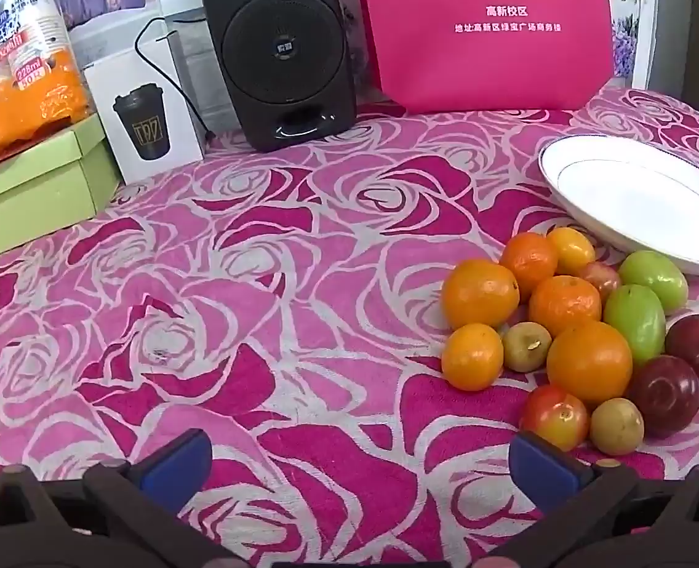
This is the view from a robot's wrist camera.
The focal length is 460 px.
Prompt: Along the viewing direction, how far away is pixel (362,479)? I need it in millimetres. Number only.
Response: 180

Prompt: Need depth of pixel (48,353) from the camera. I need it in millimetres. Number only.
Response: 259

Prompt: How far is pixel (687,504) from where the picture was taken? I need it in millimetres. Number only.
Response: 61

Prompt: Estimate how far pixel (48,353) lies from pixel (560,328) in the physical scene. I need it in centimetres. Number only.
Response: 31.5

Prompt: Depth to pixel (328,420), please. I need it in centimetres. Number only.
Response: 20.6

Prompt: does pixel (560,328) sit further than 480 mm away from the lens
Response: nope

